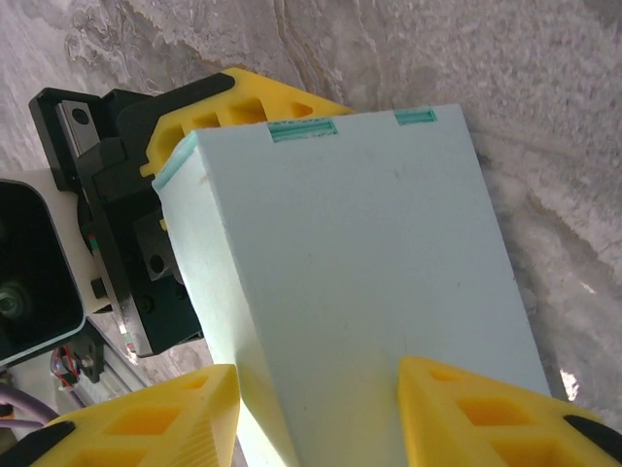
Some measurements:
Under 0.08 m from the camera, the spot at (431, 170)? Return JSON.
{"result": false}
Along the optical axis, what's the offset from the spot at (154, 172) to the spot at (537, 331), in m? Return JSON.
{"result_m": 0.027}
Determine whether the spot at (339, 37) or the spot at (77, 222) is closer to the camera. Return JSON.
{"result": "spot at (77, 222)"}
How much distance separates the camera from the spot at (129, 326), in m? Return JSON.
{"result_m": 0.130}
